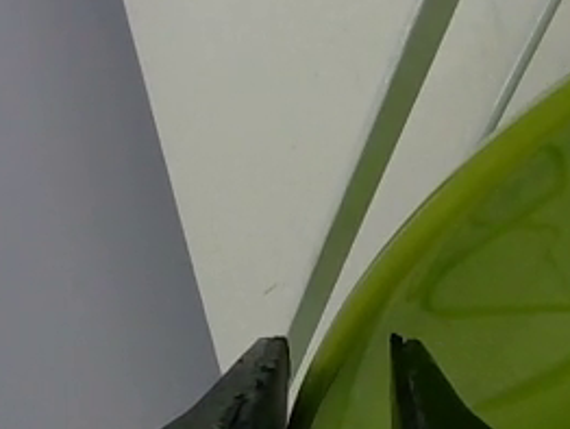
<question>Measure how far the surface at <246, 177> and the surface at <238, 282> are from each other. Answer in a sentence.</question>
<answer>In the real scene, the surface at <246, 177> and the surface at <238, 282> are separated by 5.0 cm, point to point.</answer>
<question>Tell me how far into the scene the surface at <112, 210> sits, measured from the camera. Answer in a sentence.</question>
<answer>The distance between the camera and the surface at <112, 210> comes out to 41.5 cm.</answer>
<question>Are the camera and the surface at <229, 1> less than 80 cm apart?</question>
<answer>yes</answer>
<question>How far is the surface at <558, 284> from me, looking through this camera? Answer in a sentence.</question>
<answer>The surface at <558, 284> appears at a camera distance of 15.9 cm.</answer>
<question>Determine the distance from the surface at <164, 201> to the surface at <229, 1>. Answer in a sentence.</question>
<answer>The direct distance between the surface at <164, 201> and the surface at <229, 1> works out to 12.6 cm.</answer>
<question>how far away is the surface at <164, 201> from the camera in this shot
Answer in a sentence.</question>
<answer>The estimated depth of the surface at <164, 201> from the camera is 42.3 cm.</answer>
